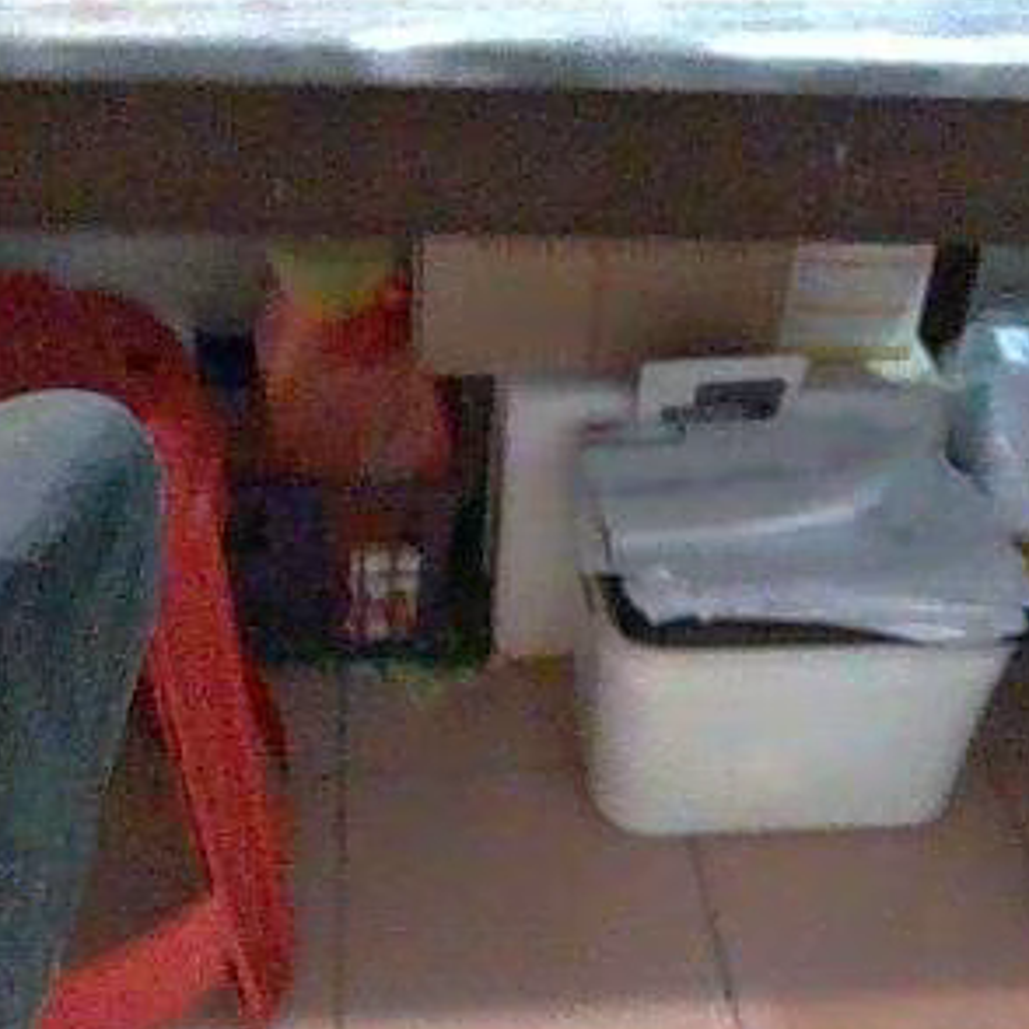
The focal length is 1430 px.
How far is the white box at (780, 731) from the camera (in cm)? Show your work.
True size ≈ 29.3 cm
Edges: (583, 704), (964, 758)
Apparent size = √((964 - 583)² + (758 - 704)²) = 385 px
Distance = focal length × true size / apparent size = 1430 × 29.3 / 385 = 108.8 cm
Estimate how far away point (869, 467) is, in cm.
107.8
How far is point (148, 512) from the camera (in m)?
0.098
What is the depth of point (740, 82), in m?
0.548
